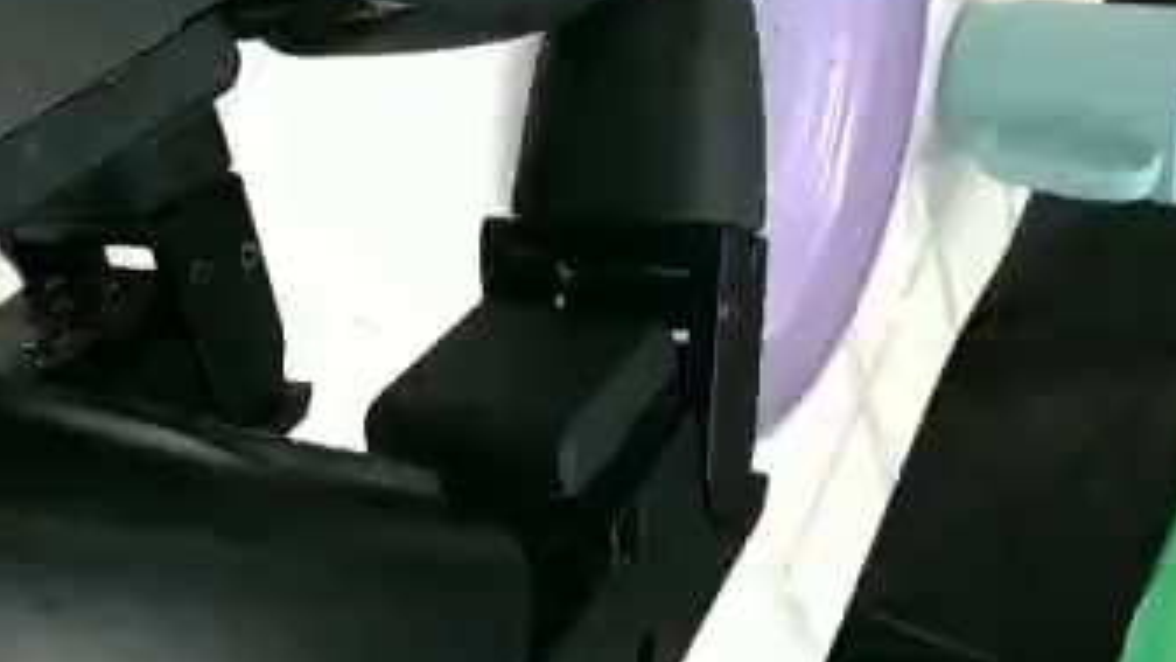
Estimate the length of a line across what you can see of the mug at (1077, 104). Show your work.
True span ≈ 7.7 cm
Opposite edges: (1073, 197), (1083, 4)
Span in the image = √((1083 − 1073)² + (197 − 4)²) = 193 px
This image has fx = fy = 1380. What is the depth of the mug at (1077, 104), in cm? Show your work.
Distance from the camera = focal length × true span / span in the image = 1380 × 7.7 / 193 = 55.1 cm
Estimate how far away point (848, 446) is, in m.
0.538
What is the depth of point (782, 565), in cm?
50.0
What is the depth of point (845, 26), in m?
0.427
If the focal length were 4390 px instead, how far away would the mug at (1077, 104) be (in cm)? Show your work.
Distance from the camera = focal length × true span / span in the image = 4390 × 7.7 / 193 = 175.1 cm
